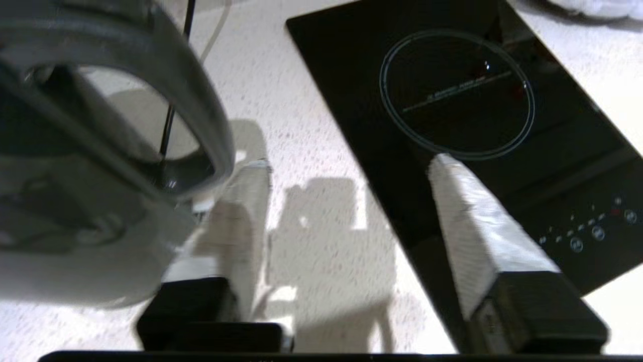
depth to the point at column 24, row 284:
6.6 inches
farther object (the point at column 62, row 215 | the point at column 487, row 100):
The point at column 487, row 100
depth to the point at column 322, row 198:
13.1 inches
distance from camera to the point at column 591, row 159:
14.5 inches
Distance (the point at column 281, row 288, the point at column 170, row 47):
9.0 inches
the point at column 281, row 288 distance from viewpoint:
11.7 inches
